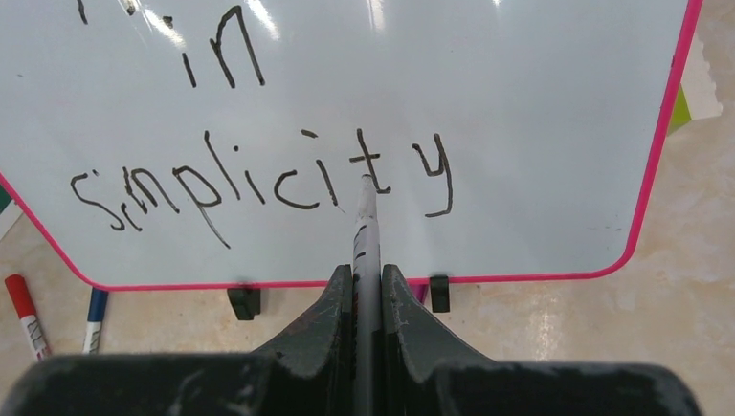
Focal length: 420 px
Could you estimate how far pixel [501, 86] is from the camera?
209 millimetres

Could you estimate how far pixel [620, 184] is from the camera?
233 millimetres

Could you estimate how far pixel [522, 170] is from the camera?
236 millimetres

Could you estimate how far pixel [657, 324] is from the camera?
282 millimetres

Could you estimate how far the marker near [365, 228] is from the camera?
160 millimetres

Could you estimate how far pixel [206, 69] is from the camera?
220 millimetres

